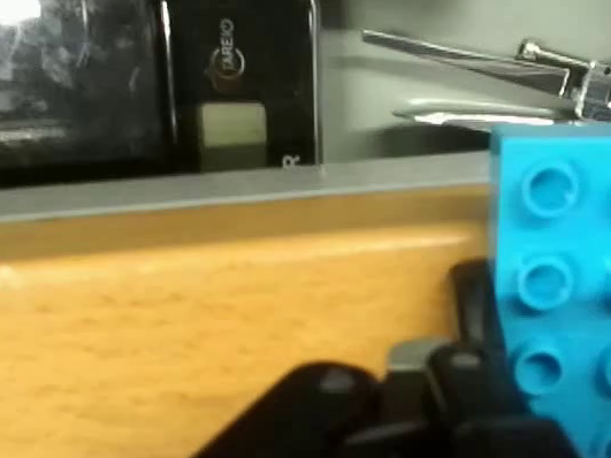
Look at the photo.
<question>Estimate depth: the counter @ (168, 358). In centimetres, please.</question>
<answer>17.5 cm</answer>
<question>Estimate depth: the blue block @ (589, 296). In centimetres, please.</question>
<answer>14.8 cm</answer>
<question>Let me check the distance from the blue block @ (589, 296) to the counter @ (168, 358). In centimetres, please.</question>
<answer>8.4 cm</answer>
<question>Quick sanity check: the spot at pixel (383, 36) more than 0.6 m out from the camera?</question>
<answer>No</answer>
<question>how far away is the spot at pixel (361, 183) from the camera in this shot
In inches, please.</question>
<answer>8.0 in</answer>
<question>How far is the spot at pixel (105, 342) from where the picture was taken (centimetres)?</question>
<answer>17.4 cm</answer>
